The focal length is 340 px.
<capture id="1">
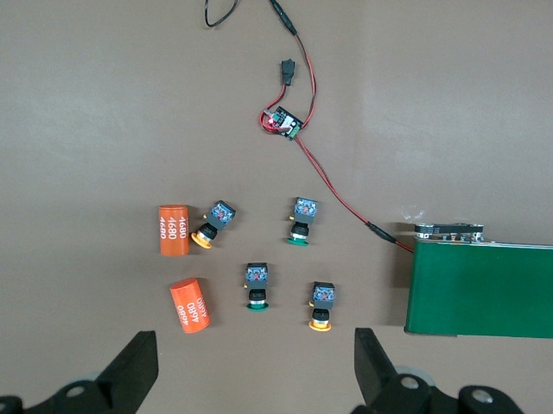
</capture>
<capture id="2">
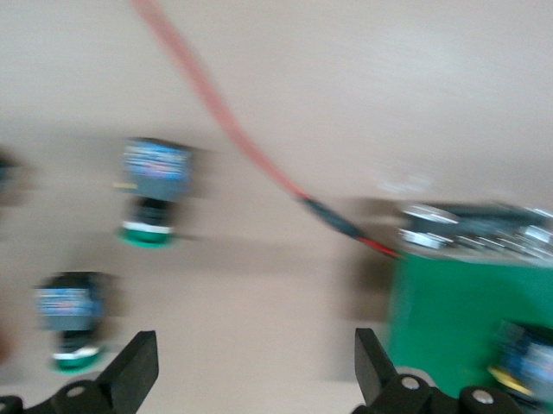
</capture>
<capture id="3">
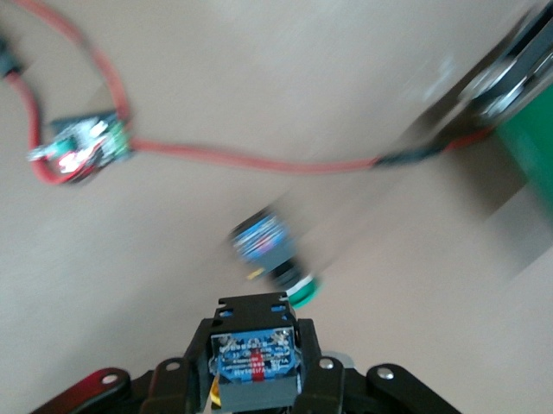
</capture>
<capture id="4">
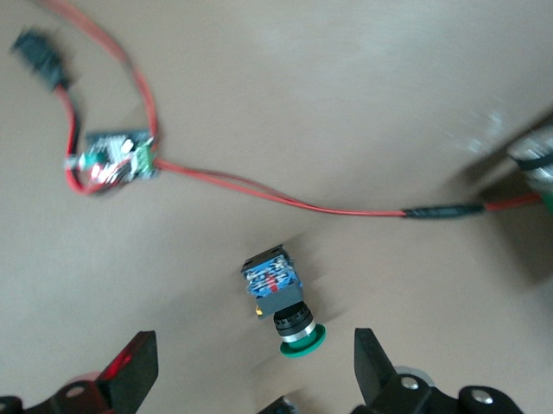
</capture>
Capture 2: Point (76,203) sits 26.9 centimeters from the camera.
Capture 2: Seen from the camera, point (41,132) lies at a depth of 25.1 centimeters.
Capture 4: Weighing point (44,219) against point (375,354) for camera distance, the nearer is point (375,354).
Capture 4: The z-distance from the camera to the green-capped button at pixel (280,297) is 24.3 centimeters.
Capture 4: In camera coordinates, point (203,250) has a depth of 26.5 centimeters.
